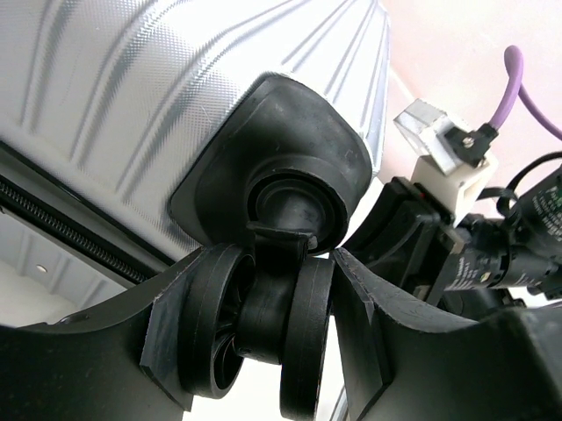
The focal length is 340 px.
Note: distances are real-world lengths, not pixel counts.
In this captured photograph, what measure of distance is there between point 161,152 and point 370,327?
122 millimetres

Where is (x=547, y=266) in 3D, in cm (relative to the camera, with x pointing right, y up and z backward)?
(20.8, -4.0, -26.7)

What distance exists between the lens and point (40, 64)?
5.70 inches

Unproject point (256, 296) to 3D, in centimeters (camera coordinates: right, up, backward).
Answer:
(-0.9, -2.6, -11.0)

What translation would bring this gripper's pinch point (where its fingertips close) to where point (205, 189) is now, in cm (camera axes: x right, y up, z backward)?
(-3.1, 2.9, -1.4)

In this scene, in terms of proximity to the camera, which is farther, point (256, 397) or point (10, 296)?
point (256, 397)

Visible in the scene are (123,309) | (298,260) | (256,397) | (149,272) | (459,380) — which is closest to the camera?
(459,380)

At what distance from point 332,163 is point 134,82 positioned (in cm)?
8.9

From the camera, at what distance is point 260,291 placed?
11.1 cm

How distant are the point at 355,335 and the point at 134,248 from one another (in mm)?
148

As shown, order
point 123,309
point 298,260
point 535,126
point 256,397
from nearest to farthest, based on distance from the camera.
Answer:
point 123,309
point 298,260
point 256,397
point 535,126

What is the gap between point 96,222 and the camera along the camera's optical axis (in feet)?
0.64

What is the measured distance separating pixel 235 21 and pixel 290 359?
0.459ft

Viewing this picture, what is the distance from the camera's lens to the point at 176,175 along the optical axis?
16.3cm

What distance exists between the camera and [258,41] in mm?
154

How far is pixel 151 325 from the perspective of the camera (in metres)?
0.08

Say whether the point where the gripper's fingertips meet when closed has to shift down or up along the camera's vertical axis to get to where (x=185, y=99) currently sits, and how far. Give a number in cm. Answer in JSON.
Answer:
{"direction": "up", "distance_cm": 6.5}

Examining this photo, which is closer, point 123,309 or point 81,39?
point 123,309

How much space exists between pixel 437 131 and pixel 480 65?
19.54 inches

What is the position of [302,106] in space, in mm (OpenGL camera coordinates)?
(8, 47, -148)

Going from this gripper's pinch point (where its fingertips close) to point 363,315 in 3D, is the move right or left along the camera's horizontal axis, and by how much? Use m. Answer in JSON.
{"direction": "right", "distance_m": 0.026}

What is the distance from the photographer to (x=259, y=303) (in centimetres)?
10.8

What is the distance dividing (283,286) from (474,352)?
0.07 metres

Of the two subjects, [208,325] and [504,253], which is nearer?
[208,325]

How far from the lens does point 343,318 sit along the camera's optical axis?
115 mm

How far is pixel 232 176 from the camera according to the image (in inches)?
6.19

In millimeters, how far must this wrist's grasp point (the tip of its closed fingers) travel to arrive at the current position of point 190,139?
61
